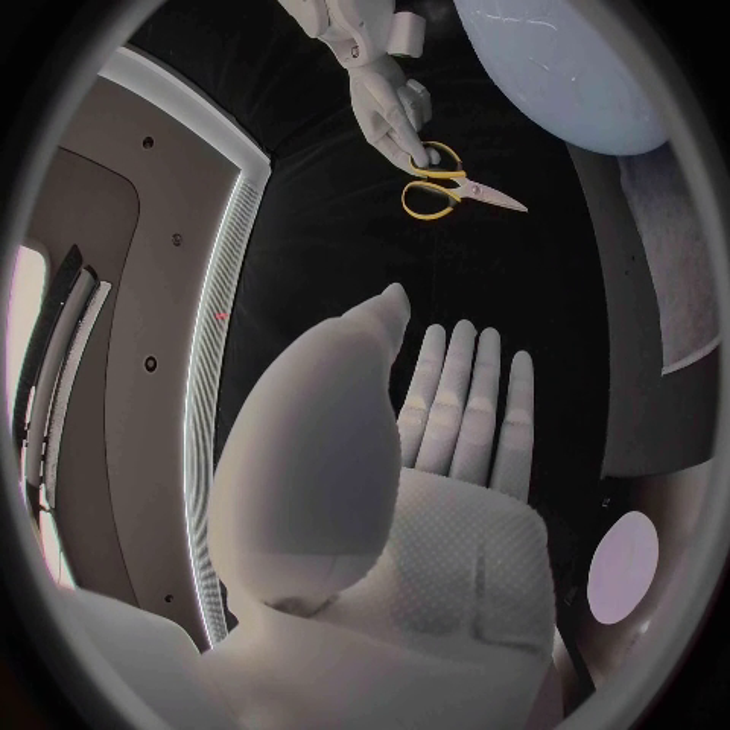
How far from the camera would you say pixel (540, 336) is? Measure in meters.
About 0.438 m from the camera.
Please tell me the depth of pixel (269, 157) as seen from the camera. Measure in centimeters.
Depth: 111.0 cm.
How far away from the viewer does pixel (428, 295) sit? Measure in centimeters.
Pixel (428, 295) sits about 60.4 cm away.
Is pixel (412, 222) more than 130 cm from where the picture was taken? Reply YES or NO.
NO
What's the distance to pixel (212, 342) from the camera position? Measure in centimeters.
Approximately 107.3 cm.
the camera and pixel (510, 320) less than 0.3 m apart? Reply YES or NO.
NO
